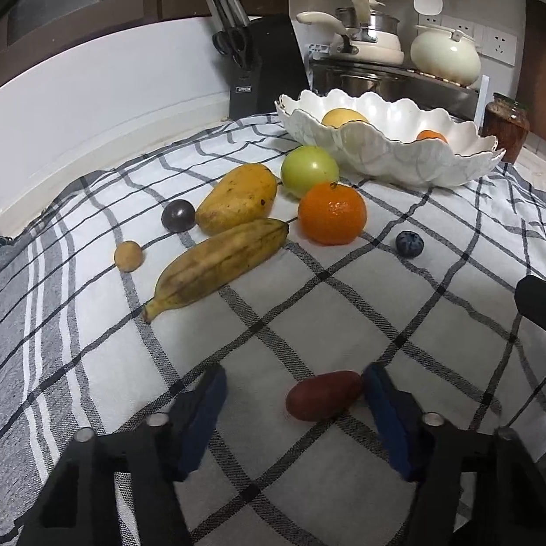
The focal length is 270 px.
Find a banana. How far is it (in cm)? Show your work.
Location: (225, 256)
Edges: (198, 243), (223, 285)
Size in the image = √((223 − 198)² + (285 − 243)²) = 49 px
Actual size ≈ 2.9 cm
Distance from the camera = focal length × actual size ÷ size in the image = 270 × 2.9 ÷ 49 = 16.0 cm
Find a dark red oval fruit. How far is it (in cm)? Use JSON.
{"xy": [315, 399], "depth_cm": 10.3}
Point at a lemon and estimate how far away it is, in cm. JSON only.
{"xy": [340, 116], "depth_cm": 25.3}
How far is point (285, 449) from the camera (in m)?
0.10
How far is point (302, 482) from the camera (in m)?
0.09
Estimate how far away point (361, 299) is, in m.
0.15
